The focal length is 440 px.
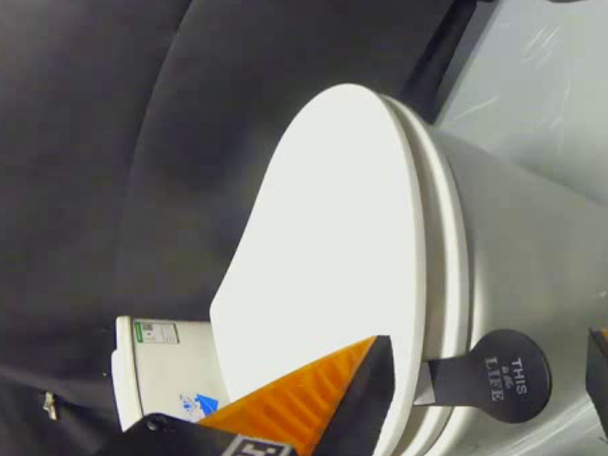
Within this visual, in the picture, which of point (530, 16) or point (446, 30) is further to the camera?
point (446, 30)

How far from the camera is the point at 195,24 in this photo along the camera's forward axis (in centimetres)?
61.6

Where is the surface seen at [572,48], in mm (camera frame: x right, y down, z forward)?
(384, -312, 516)

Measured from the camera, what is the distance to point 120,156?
29.46 inches

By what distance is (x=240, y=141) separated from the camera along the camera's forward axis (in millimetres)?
780

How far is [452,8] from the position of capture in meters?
0.74

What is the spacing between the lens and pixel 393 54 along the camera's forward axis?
0.74 metres

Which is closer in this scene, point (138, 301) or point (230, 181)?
point (230, 181)

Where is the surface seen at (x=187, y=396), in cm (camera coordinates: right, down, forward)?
(-17.5, 24.6, 52.8)

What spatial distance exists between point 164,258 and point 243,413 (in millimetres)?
882

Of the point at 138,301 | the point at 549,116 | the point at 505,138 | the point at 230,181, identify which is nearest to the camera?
the point at 549,116

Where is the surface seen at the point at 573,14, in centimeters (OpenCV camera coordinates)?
(39.6, -39.0, 51.4)

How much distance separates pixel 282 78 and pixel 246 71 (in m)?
0.07

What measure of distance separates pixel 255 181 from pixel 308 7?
0.37 meters

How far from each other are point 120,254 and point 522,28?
0.95m

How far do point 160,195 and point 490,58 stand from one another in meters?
0.69

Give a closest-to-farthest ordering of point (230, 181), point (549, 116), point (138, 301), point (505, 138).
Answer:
point (549, 116) < point (505, 138) < point (230, 181) < point (138, 301)

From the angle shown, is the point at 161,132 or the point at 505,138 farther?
the point at 161,132

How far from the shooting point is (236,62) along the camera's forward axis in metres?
0.68

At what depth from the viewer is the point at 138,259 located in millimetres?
933

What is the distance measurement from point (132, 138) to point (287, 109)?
0.957ft

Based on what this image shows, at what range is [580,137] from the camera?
0.49 metres

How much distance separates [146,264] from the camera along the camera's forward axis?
0.95m
